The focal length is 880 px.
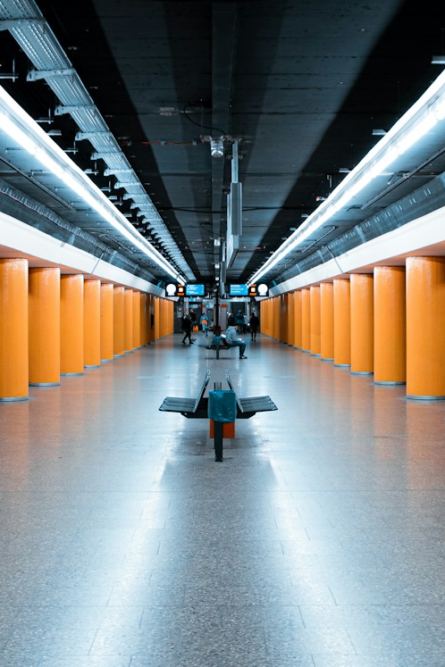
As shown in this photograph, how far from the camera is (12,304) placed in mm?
16183

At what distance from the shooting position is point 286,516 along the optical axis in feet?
22.2

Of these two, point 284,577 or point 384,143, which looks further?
point 384,143

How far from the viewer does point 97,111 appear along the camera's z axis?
1111cm

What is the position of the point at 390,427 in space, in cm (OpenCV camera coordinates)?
(232, 129, 1224)

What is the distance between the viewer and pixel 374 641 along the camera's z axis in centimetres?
413

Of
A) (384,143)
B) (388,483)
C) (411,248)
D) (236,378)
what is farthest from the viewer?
(236,378)

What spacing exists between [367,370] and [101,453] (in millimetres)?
13683

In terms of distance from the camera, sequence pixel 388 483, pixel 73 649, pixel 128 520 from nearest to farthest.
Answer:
pixel 73 649 → pixel 128 520 → pixel 388 483

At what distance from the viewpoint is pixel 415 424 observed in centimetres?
1259

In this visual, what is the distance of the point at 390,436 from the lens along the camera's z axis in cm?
1132

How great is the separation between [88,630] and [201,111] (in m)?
8.12

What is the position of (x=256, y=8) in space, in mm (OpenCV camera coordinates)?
(290, -2739, 7326)

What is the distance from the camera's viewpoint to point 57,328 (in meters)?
19.8

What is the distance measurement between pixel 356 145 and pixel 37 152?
573 cm

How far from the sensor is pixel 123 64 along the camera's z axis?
906 cm

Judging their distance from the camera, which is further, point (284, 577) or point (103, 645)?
point (284, 577)

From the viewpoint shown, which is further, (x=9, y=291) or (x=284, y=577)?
(x=9, y=291)

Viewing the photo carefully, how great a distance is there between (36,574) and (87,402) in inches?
420

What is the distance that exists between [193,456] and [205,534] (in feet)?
11.5

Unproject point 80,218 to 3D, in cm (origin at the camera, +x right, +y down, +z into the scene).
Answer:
(-352, -287, 2182)

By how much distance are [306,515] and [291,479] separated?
153cm

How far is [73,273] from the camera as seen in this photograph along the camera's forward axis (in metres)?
23.3
